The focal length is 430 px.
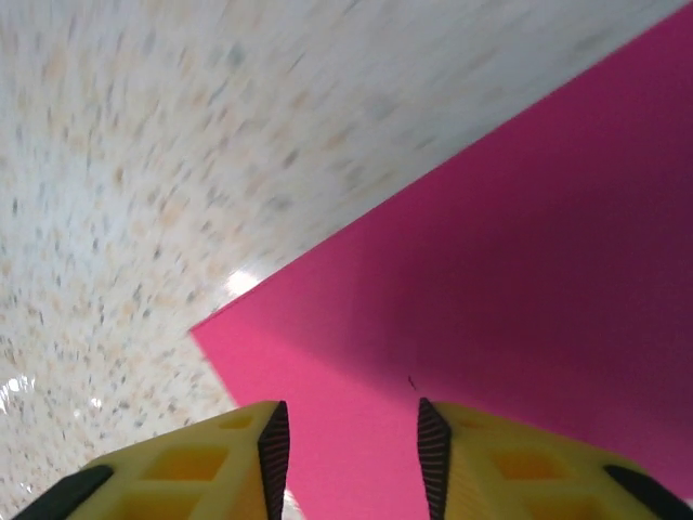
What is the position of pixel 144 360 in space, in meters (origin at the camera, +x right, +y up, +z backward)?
(-0.067, -0.032, -0.139)

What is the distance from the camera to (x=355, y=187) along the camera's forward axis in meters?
0.106

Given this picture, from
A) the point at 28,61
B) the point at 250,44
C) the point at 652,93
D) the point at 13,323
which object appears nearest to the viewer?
the point at 652,93

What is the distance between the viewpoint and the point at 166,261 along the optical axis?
128 millimetres

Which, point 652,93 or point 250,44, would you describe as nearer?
point 652,93

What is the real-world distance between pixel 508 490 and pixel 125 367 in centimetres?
13.0

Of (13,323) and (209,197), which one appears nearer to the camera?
(209,197)

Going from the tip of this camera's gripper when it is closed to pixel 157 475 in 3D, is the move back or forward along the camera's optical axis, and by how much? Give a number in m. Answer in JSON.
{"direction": "back", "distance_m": 0.026}

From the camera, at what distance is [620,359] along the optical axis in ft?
0.313

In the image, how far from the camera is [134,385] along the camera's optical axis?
143 millimetres

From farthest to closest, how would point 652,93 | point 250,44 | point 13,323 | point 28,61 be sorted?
point 13,323
point 28,61
point 250,44
point 652,93

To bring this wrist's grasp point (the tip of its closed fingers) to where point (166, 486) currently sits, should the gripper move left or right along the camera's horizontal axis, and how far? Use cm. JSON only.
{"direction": "left", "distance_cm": 2.7}

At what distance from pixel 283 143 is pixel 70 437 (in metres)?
0.140

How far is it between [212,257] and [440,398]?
2.93 inches

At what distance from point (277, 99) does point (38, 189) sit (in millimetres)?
91

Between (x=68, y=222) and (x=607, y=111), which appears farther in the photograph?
(x=68, y=222)

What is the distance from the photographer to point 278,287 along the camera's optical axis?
11.8 cm

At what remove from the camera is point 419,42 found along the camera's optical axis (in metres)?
0.095

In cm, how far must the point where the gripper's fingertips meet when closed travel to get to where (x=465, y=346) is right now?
3.4

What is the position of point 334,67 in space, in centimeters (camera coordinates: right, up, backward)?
(-0.3, 4.7, -10.1)

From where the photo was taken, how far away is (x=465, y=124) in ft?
0.312

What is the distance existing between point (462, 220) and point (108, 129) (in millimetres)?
105

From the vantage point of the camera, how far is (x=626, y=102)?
3.35 inches

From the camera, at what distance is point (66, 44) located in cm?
12.3

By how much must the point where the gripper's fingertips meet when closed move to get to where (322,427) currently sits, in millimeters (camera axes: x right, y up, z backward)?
(-9, -13, -31)

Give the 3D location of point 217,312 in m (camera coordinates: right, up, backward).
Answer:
(-0.039, -0.014, -0.127)
